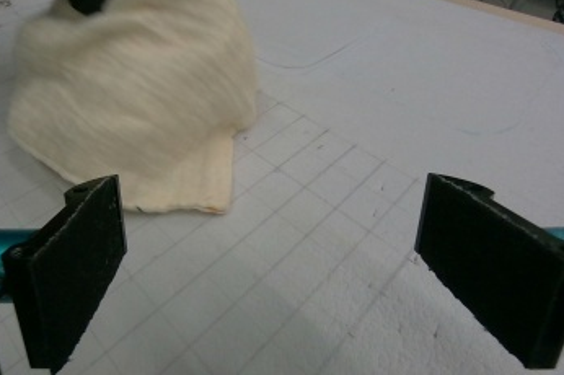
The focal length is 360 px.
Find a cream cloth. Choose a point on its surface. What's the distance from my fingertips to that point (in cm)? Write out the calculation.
Where the fingertips would meet: pixel (260, 199), depth ≈ 11.2 cm
Cream cloth: pixel (132, 98), depth ≈ 16.8 cm
Forward = object depth - fingertip depth = 16.8 - 11.2 = 5.6 cm
Right of the fingertips ≈ -5.6 cm
Down from the fingertips ≈ -4.5 cm
Total distance = √(forward² + right² + down²) = √(5.6² + (-5.6)² + (-4.5)²) = 9.1 cm
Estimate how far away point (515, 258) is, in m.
0.068
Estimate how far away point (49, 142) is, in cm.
17.9
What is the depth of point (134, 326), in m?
0.136
